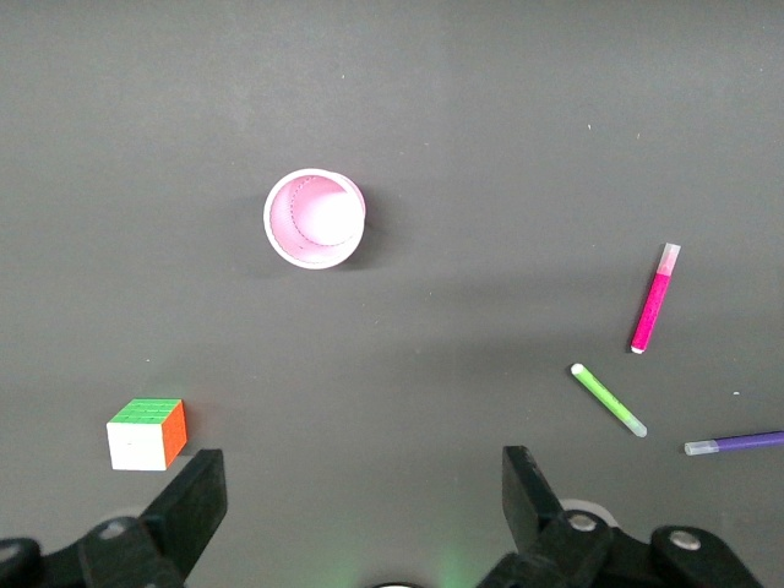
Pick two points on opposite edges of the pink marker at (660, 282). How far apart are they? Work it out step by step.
Actual size ~ 13.1 cm
Edges: (636, 351), (674, 244)
Size in pixels = sqrt((674 - 636)**2 + (351 - 244)**2) = 114 px
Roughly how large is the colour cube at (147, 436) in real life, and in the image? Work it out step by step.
Actual size ~ 8.4 cm
Edges: (147, 398), (147, 469)
Size in pixels = 469 - 398 = 71 px
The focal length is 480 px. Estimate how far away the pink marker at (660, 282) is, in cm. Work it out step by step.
Depth = focal length * actual size / size in pixels = 480 * 13.1 / 114 = 55.2 cm
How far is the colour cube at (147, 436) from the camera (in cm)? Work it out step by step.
Depth = focal length * actual size / size in pixels = 480 * 8.4 / 71 = 56.8 cm
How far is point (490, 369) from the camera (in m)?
0.575
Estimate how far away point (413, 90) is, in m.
0.490
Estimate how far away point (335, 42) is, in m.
0.477
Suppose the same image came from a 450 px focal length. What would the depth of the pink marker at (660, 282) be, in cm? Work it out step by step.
Depth = focal length * actual size / size in pixels = 450 * 13.1 / 114 = 51.7 cm
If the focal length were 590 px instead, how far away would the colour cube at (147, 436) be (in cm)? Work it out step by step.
Depth = focal length * actual size / size in pixels = 590 * 8.4 / 71 = 69.8 cm
